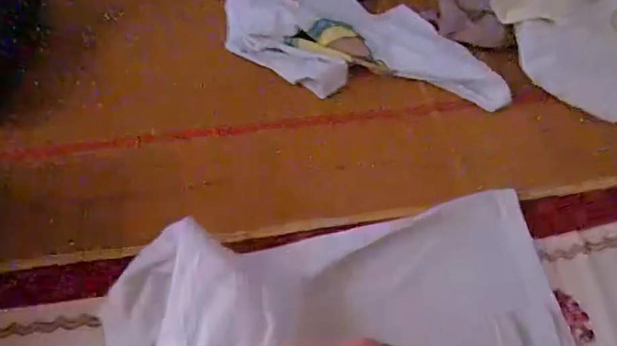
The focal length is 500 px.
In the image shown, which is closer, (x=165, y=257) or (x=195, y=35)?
(x=165, y=257)

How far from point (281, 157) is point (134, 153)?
0.170 metres

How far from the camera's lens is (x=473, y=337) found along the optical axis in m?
0.449

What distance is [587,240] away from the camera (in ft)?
1.673

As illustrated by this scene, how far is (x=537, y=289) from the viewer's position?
1.532ft

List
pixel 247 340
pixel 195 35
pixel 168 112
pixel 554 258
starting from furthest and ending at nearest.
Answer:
pixel 195 35 → pixel 168 112 → pixel 554 258 → pixel 247 340

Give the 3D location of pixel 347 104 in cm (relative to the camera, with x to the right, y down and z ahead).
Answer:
(5.0, -8.9, 63.6)

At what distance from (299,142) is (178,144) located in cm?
14.7

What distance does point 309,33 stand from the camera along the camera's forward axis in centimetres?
64.2

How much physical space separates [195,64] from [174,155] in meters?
0.139

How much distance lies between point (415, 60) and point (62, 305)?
51.4 cm

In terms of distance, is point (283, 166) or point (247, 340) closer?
point (247, 340)

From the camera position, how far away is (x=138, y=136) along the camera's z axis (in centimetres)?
58.4

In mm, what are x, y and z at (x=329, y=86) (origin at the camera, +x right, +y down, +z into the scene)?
(28, -112, 637)

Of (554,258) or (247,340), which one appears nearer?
(247,340)

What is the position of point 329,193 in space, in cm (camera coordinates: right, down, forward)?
(2.7, 2.5, 62.4)

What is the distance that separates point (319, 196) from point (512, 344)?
0.275 meters

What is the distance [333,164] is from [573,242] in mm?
283

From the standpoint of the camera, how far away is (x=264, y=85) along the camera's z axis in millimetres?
648

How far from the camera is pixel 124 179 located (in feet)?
1.811

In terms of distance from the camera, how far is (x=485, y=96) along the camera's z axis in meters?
0.631

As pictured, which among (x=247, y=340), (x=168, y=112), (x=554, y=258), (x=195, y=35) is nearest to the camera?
(x=247, y=340)

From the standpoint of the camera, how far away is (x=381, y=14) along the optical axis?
0.748 meters
